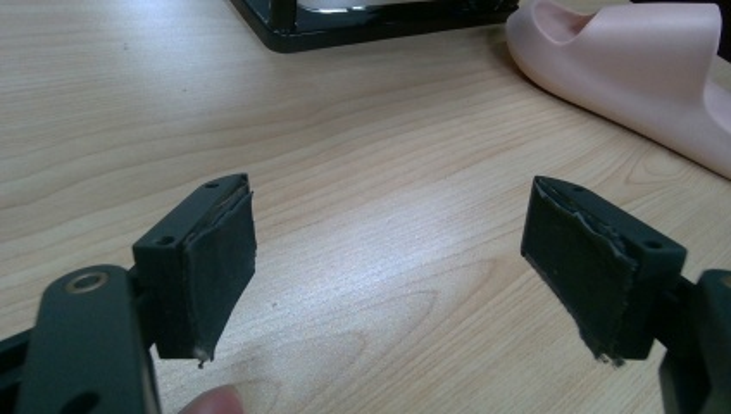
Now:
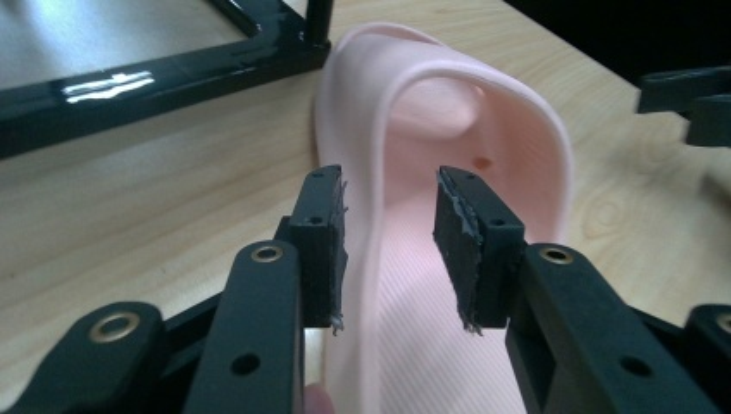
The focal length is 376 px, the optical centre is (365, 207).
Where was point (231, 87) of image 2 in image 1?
[467, 23]
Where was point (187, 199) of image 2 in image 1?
[465, 73]
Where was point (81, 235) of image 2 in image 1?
[424, 78]
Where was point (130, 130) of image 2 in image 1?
[422, 37]
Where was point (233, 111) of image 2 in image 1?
[470, 36]
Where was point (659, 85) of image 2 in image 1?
out of view
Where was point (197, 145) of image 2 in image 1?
[459, 50]
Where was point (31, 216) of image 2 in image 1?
[398, 66]
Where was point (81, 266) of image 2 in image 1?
[430, 91]
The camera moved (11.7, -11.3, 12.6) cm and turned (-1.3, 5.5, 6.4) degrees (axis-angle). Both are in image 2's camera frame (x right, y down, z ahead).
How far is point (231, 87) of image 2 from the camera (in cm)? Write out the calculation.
Same point in image 1: (467, 23)
Lens distortion: small
Without the rotation = (467, 23) rotated by (1.3, -5.5, -6.4) degrees = (409, 8)
Shift in x = 409 − 231 = 178 px
Pixels from centre = 409 − 365 = 44 px
Depth = (focal length × move right − pixels from centre × move ahead) / shift = (376 × 11.7 − 44 × 12.6) / 178 = (4399.2 − 554.4) / 178 = 3844.8 / 178 = 21.6 cm
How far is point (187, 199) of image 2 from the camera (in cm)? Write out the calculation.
Same point in image 1: (465, 73)
Lens distortion: small
Without the rotation = (465, 73) rotated by (1.3, -5.5, -6.4) degrees = (412, 58)
Shift in x = 412 − 187 = 225 px
Pixels from centre = 412 − 365 = 47 px
Depth = (focal length × move right − pixels from centre × move ahead) / shift = (376 × 11.7 − 47 × 12.6) / 225 = (4399.2 − 592.2) / 225 = 3807 / 225 = 16.9 cm
